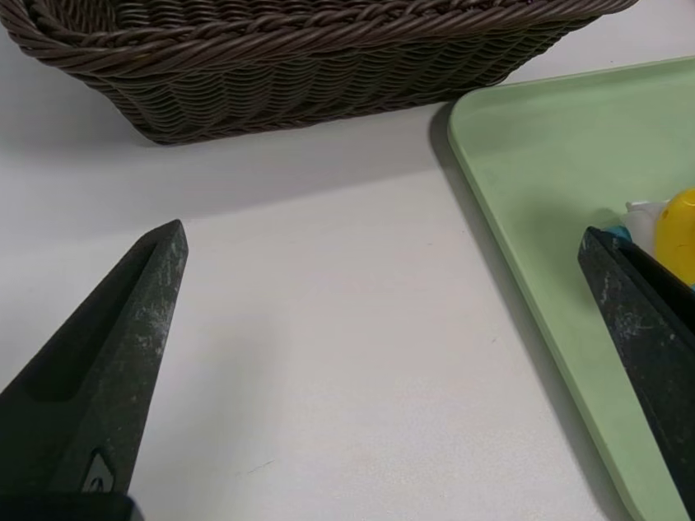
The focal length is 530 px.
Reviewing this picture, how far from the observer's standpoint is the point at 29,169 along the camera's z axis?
281mm

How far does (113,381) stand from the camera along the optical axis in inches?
3.20

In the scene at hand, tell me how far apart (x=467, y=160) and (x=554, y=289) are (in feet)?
0.284

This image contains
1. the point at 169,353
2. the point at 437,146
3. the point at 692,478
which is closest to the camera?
the point at 692,478

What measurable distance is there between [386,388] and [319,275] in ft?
0.217

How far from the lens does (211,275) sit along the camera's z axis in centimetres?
26.7

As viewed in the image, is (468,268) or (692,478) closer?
(692,478)

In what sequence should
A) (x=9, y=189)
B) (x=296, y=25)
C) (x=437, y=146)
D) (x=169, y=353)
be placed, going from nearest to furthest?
1. (x=296, y=25)
2. (x=169, y=353)
3. (x=9, y=189)
4. (x=437, y=146)

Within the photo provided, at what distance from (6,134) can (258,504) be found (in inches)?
9.45

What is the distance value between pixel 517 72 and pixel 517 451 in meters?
0.250

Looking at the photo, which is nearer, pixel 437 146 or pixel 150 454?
pixel 150 454

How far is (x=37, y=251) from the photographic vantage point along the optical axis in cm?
26.1

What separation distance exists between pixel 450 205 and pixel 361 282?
74mm

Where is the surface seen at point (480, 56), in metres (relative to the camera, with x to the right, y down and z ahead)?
(0.071, -0.109, 0.284)

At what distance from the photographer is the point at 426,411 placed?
0.821ft

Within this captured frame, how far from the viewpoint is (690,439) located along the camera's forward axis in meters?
0.085

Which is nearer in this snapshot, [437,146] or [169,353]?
[169,353]

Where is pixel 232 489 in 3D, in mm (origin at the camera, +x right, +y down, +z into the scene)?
(-49, 97, 224)

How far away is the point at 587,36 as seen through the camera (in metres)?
0.393

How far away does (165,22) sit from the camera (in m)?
0.325

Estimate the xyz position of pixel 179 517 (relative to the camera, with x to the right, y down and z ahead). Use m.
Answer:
(-0.069, 0.106, 0.217)

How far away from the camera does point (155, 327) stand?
0.334 feet

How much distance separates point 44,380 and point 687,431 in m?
0.100
